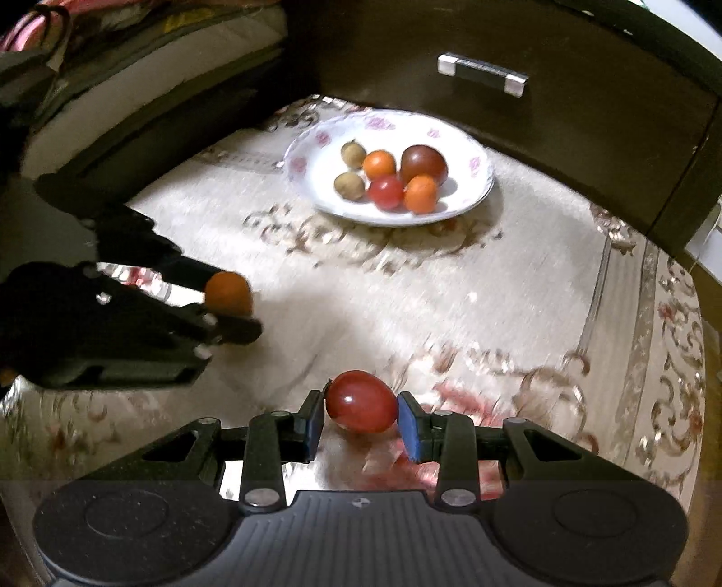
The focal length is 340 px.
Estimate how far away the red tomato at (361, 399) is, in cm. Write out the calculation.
True size ≈ 2.7 cm
Opposite edges: (361, 370), (361, 434)
Size in the image = 434 - 370 = 64 px
Depth = focal length × true size / size in the image = 340 × 2.7 / 64 = 14.3 cm
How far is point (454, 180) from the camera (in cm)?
28.2
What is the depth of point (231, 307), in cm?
18.0
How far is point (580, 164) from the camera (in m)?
0.26
